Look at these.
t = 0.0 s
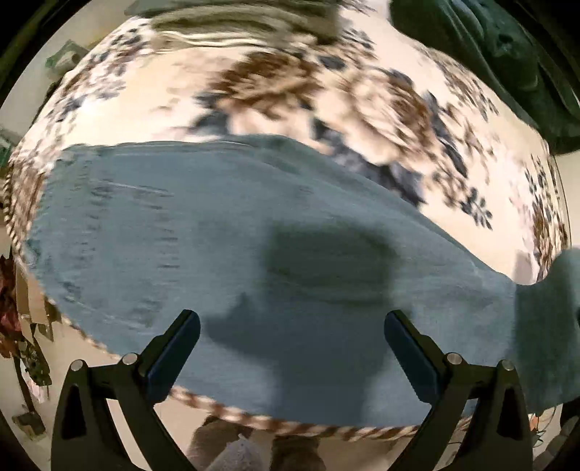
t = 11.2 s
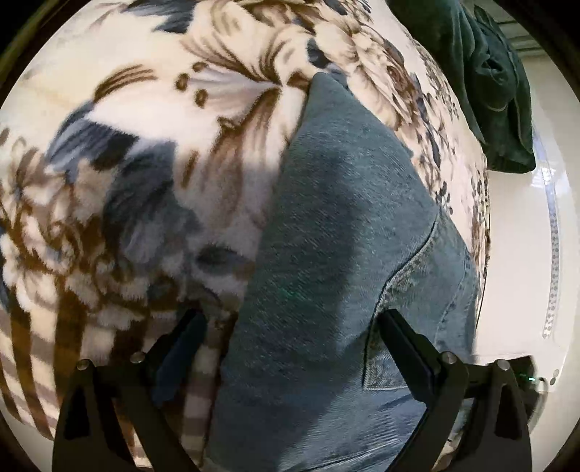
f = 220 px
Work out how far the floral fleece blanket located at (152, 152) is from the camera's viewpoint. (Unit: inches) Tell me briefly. 2.9 inches.
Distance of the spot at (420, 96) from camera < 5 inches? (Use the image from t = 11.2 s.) no
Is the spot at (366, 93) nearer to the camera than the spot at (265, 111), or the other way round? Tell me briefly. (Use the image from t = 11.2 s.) The spot at (265, 111) is in front.
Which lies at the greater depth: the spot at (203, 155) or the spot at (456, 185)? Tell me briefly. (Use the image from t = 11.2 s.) The farther one is the spot at (456, 185).
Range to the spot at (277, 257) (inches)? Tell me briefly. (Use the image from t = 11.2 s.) Approximately 3.8 inches.
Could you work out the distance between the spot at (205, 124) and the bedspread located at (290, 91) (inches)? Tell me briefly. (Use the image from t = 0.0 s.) I'd say 4.3 inches.
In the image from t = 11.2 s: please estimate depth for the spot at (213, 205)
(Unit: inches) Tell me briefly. It's about 3.6 inches away.
